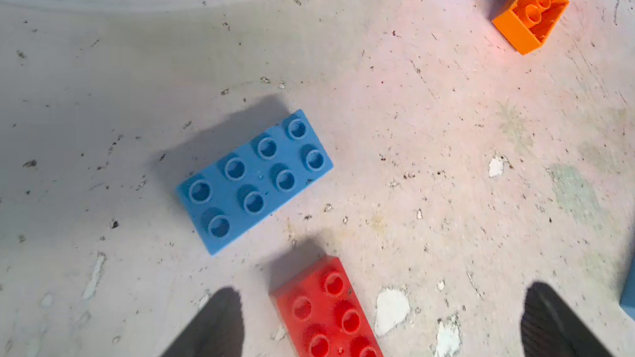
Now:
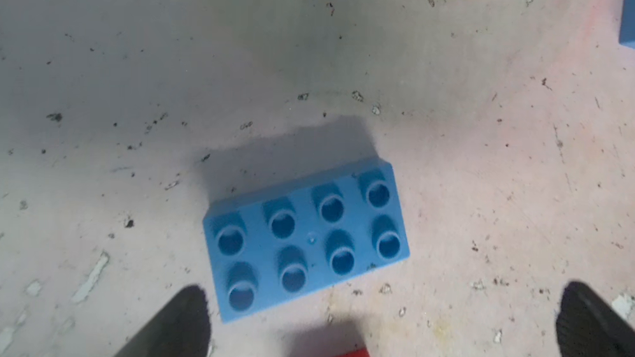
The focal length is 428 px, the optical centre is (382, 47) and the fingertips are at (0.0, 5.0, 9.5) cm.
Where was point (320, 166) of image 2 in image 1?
[252, 134]
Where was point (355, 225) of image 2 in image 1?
[288, 155]
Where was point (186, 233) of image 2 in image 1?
[163, 217]
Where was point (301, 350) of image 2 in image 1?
[279, 273]
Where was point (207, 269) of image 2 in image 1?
[187, 237]
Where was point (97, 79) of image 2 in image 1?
[57, 126]
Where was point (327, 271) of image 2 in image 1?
[277, 193]
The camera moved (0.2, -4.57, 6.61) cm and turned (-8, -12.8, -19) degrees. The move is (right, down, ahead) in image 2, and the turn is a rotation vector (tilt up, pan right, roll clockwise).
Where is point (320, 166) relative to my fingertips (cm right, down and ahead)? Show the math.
Same point in image 1: (252, 134)
Lens distortion: small
Corrected for the turn = (252, 134) rotated by (8, 12.8, 19) degrees = (341, 43)
Shift in y = 43 - 166 = -123 px
Pixels from centre = 43 - 47 = -4 px
Depth = (focal length * move down - pixels from centre * move ahead) / shift = (428 * (-4.57) - (-4) * 6.61) / (-123) = (-1955.96 - (-26.44)) / (-123) = -1929.52 / (-123) = 15.7 cm
Right of the camera ≈ -2.2 cm
Down from the camera ≈ 4.1 cm
Offset = (right, down, depth) - fingertips = (-2.2, 4.1, 15.7) - (0.0, 5.0, 9.5) = (-2.2, -0.9, 6.2) cm
Between the fingers? no
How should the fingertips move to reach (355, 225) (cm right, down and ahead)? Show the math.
Same point in image 1: (288, 155)
Lens distortion: small
Corrected for the turn = (288, 155) rotated by (8, 12.8, 19) degrees = (366, 73)
Shift in y = 73 - 225 = -152 px
Pixels from centre = 73 - 47 = 26 px
Depth = (focal length * move down - pixels from centre * move ahead) / shift = (428 * (-4.57) - 26 * 6.61) / (-152) = (-1955.96 - 171.86) / (-152) = -2127.82 / (-152) = 14.0 cm
Right of the camera ≈ -0.9 cm
Down from the camera ≈ 5.4 cm
Offset = (right, down, depth) - fingertips = (-0.9, 5.4, 14.0) - (0.0, 5.0, 9.5) = (-0.9, 0.4, 4.5) cm
Between the fingers? no
